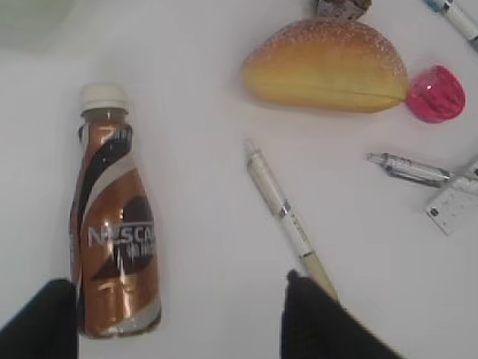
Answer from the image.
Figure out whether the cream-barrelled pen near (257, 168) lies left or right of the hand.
Right
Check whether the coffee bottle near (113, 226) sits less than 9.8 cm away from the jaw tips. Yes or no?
No
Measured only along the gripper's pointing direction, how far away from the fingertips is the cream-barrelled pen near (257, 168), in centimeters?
Around 28.9 cm
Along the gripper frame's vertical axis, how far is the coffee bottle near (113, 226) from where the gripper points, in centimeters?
Down 8.9 cm
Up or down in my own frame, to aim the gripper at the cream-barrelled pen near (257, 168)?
Down
